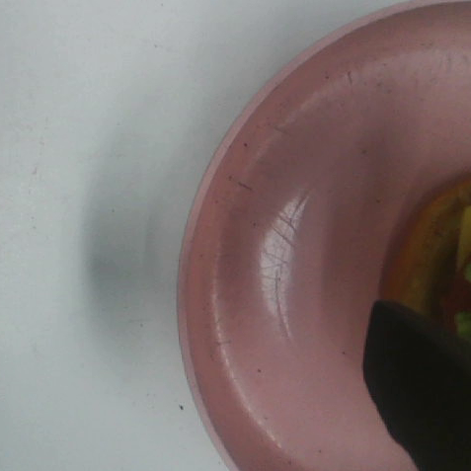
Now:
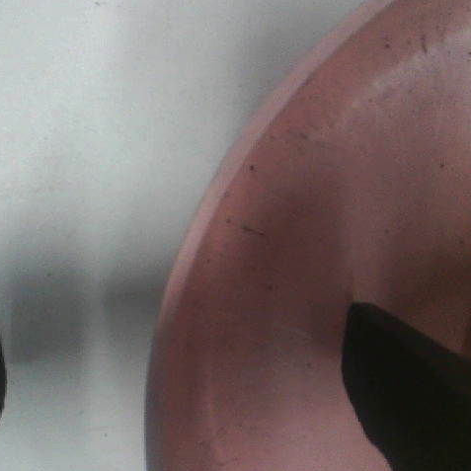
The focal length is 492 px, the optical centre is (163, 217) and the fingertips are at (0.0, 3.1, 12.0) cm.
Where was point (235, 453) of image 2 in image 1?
[229, 337]
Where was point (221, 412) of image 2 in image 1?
[221, 307]
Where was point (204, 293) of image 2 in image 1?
[213, 225]
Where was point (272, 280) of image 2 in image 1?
[255, 219]
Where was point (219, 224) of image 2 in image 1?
[223, 179]
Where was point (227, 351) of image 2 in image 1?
[226, 265]
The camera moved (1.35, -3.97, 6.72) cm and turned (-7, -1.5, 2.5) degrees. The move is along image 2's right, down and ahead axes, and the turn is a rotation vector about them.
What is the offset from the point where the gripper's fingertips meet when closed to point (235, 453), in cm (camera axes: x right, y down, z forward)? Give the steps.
In image 1: (229, 337)
Lens distortion: small
Without the rotation = (229, 337) rotated by (7, 1.5, -2.5) degrees = (244, 272)
Disparity in y = 272 - 453 = -181 px
Pixels from centre = 272 - 217 = 55 px
Depth = (focal length * move down - pixels from centre * move ahead) / disparity = (492 * (-3.97) - 55 * 6.72) / (-181) = (-1953.24 - 369.6) / (-181) = -2322.84 / (-181) = 12.8 cm
Right of the camera = (x - centre x) * depth / focal length = (235 - 163) * 12.8 / 492 = 1.9 cm
Down from the camera = (y - centre y) * depth / focal length = (453 - 217) * 12.8 / 492 = 6.1 cm
Offset = (right, down, depth) - fingertips = (1.9, 6.1, 12.8) - (0.0, 3.1, 12.0) = (1.9, 3.0, 0.8) cm
Would closing now pinch that exact spot? no
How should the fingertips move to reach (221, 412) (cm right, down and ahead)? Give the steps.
In image 1: (221, 307)
Lens distortion: small
Without the rotation = (221, 307) rotated by (7, 1.5, -2.5) degrees = (236, 243)
Disparity in y = 243 - 412 = -169 px
Pixels from centre = 243 - 217 = 26 px
Depth = (focal length * move down - pixels from centre * move ahead) / disparity = (492 * (-3.97) - 26 * 6.72) / (-169) = (-1953.24 - 174.72) / (-169) = -2127.96 / (-169) = 12.6 cm
Right of the camera = (x - centre x) * depth / focal length = (221 - 163) * 12.6 / 492 = 1.5 cm
Down from the camera = (y - centre y) * depth / focal length = (412 - 217) * 12.6 / 492 = 5.0 cm
Offset = (right, down, depth) - fingertips = (1.5, 5.0, 12.6) - (0.0, 3.1, 12.0) = (1.5, 1.9, 0.6) cm
Would closing now pinch that exact spot? maybe
